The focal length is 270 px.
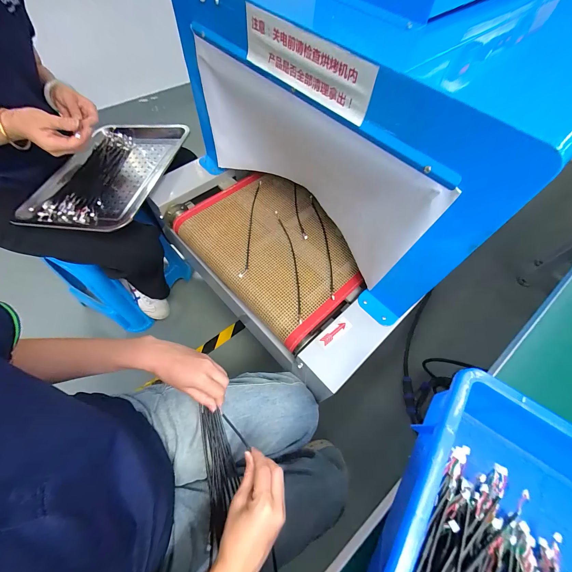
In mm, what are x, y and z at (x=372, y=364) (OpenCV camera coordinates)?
(358, 323, 1103)

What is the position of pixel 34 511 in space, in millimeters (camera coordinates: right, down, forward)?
(-198, 178, 210)

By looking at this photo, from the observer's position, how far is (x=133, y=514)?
31.7 centimetres

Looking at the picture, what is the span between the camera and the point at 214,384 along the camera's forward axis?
36.9 cm

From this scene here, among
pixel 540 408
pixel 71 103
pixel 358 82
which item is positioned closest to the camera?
pixel 540 408

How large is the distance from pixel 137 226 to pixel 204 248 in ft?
0.662

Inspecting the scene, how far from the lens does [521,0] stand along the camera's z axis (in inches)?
18.12

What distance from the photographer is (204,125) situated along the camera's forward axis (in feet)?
2.066

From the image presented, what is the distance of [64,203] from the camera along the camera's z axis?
1.999 ft

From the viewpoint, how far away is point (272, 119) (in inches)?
18.50

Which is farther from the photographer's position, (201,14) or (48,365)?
(201,14)

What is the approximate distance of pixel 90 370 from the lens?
0.358m

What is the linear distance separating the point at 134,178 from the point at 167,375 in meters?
0.533

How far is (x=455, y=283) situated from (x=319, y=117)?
1.010 m

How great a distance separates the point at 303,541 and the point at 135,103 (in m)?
2.597

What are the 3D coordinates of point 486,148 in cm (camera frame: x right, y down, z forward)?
(18.8, -12.9, 25.1)

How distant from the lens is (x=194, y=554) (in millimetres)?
384

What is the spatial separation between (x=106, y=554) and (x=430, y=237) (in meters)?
0.495

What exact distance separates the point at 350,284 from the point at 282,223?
207 millimetres

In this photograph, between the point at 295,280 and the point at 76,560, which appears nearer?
the point at 76,560

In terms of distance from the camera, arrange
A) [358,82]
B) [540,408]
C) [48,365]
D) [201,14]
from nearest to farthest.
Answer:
[540,408], [358,82], [48,365], [201,14]

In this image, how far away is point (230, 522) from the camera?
0.962 ft
